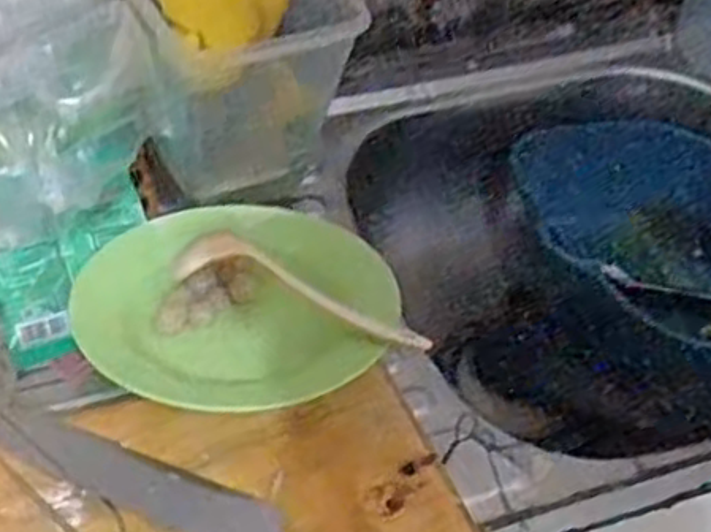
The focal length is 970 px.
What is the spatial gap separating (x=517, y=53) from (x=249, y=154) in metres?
0.297

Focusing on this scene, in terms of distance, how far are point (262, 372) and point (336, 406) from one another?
0.157ft

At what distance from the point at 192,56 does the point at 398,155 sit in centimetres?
30.6

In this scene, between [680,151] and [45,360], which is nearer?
[45,360]

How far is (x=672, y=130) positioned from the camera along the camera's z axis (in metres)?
0.891

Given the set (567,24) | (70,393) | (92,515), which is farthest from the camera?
(567,24)

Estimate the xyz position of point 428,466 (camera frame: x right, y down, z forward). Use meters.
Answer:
(0.041, 0.115, 0.552)

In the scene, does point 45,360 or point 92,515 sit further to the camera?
point 45,360

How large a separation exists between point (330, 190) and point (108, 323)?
0.237 meters

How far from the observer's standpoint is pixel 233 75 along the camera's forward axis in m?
0.616

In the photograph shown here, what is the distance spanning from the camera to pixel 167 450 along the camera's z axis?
1.716ft

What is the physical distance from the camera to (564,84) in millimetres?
900

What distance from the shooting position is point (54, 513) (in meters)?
0.488

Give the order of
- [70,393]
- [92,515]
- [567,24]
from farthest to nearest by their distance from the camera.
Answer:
[567,24]
[70,393]
[92,515]

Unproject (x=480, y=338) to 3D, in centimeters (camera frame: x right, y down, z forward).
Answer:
(10.7, 6.4, 85.9)

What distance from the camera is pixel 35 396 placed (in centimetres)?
57.0

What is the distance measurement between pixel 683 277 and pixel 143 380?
545mm

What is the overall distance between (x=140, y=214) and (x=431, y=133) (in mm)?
320

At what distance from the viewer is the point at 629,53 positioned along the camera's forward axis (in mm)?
885

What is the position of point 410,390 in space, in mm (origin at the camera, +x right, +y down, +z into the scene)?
(35, 81, 627)

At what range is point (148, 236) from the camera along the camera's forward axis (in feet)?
2.002

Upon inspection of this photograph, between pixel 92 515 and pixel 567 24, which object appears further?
pixel 567 24

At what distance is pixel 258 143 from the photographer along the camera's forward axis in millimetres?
674
